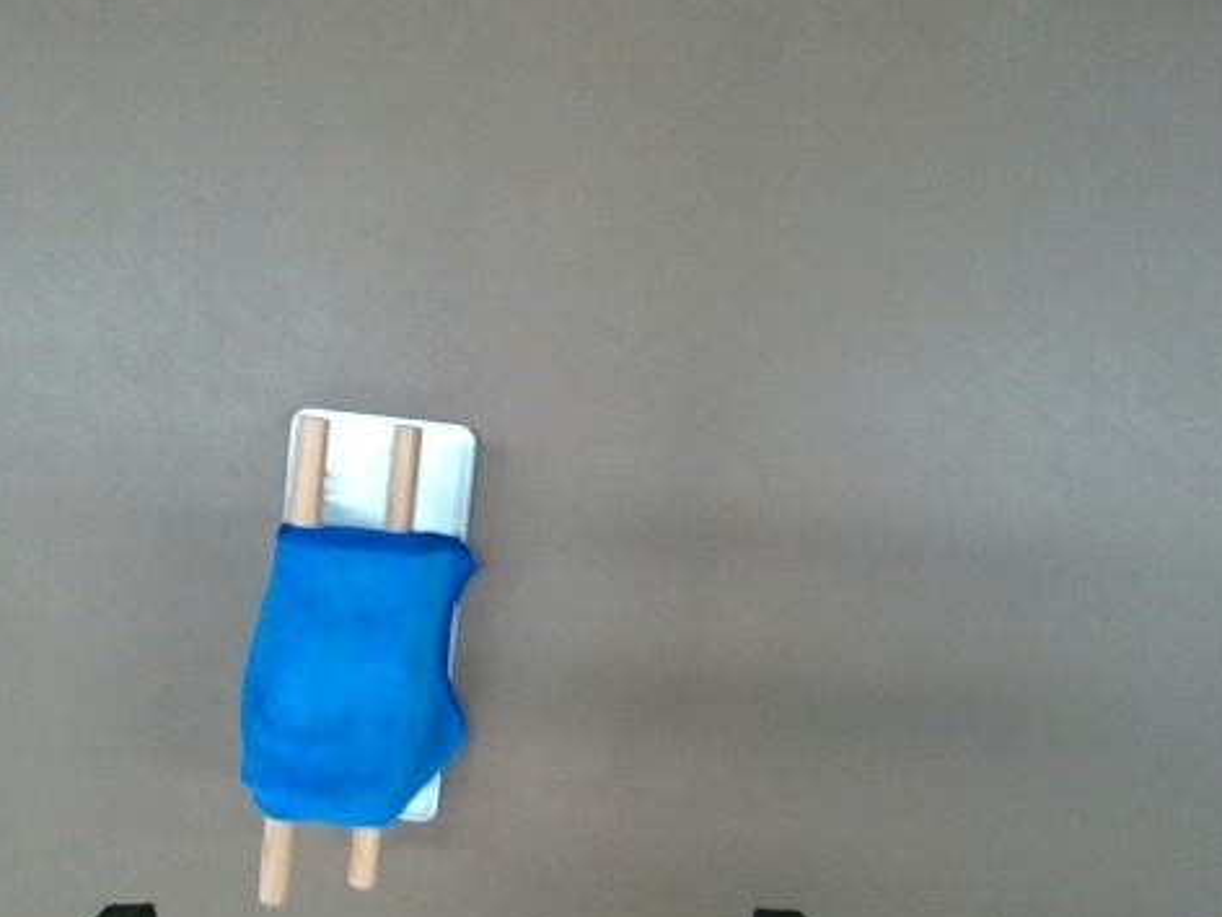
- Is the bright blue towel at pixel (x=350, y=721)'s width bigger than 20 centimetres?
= nope
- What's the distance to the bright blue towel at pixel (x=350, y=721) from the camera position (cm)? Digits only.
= 49.3
